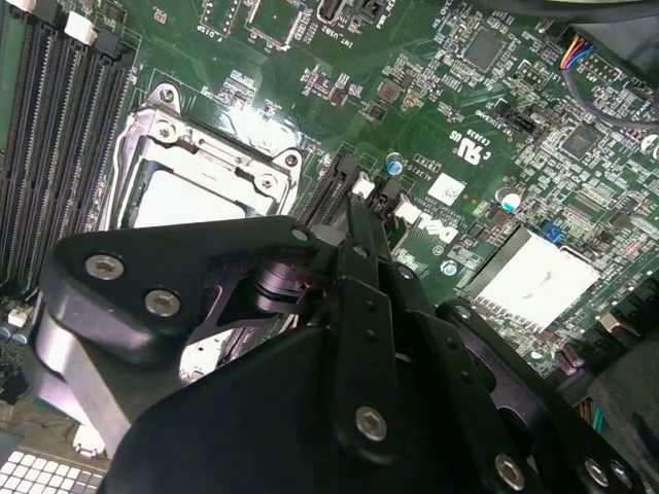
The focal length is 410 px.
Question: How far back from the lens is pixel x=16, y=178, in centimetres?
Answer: 18.0cm

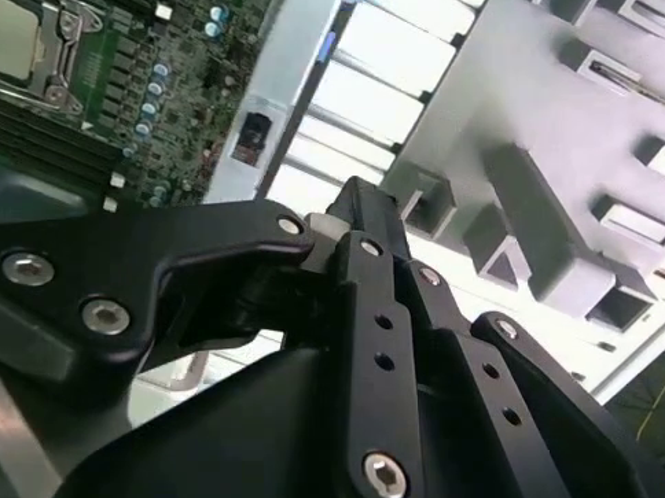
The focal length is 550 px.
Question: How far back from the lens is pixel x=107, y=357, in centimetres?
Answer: 6.8cm

